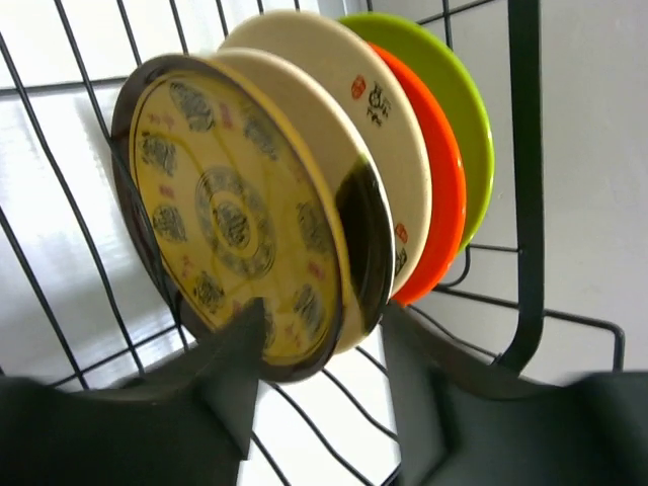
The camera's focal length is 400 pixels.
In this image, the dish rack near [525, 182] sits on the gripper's right.
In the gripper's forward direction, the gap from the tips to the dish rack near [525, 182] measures 0.085 meters.
